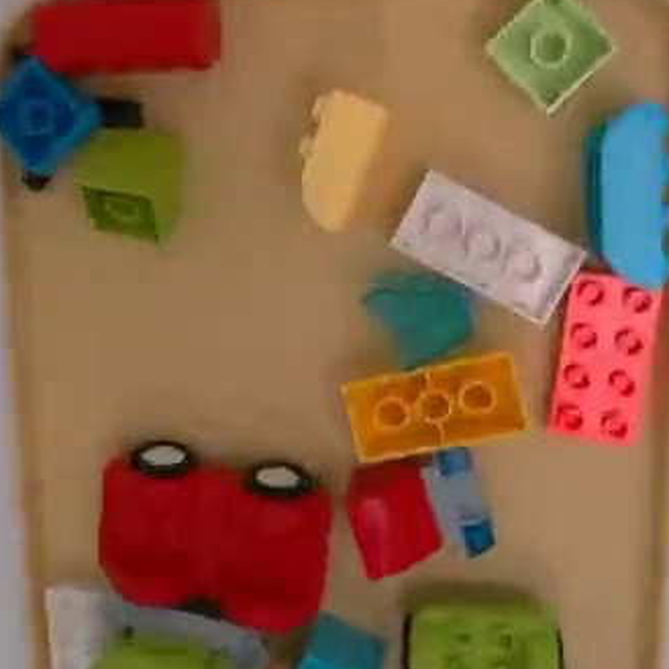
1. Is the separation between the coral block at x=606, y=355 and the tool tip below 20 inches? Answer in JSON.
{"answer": true}
